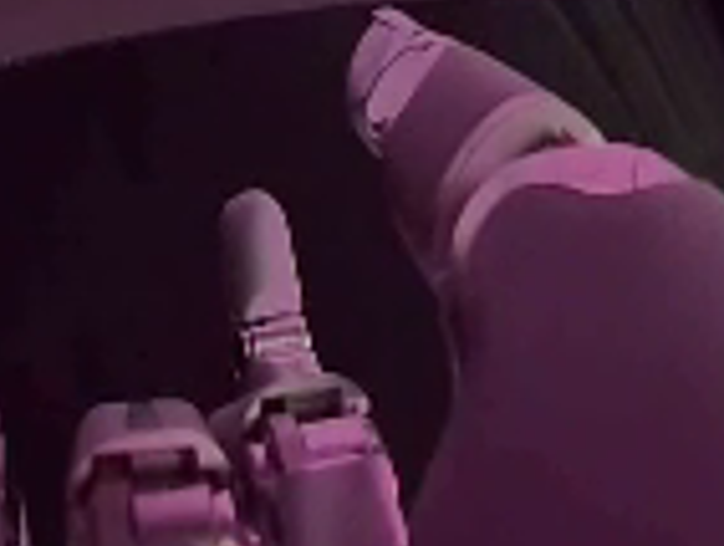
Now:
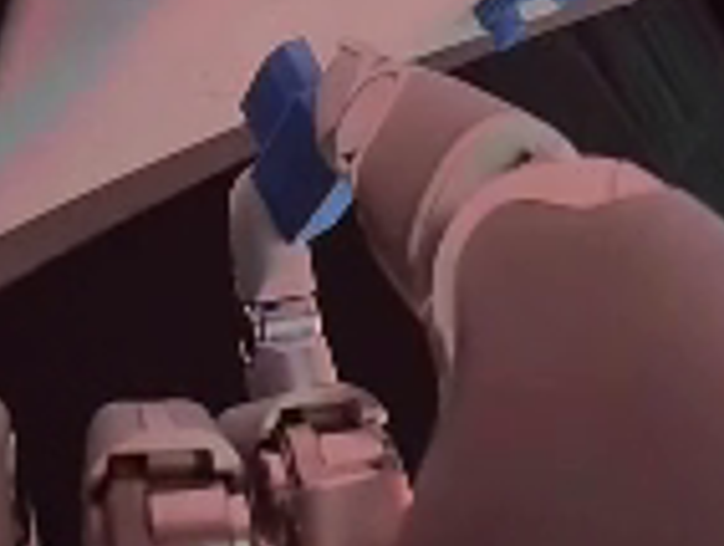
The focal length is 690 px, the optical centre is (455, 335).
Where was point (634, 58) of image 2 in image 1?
[643, 76]
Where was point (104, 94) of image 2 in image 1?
out of view
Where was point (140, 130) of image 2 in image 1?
out of view
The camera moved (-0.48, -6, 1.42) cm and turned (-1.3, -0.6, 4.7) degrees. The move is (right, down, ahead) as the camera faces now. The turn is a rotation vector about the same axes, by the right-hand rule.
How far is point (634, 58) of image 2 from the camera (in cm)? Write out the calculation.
Match in image 1: (643, 76)
Lens distortion: too large to triangulate
Depth by eye ≈ 166.3 cm
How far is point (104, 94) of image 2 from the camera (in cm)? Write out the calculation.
Match in image 1: out of view, so can't triangulate
Depth by eye ≈ 14.3 cm
